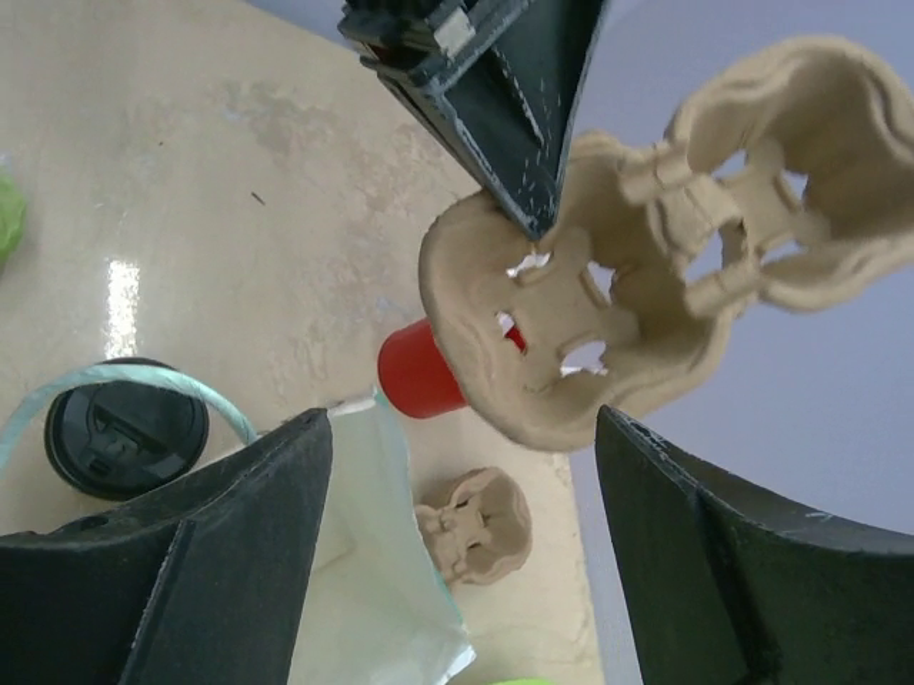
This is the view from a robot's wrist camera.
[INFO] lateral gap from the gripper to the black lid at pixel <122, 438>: Left: 0.209 m.
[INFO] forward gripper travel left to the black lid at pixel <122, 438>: 0.093 m.
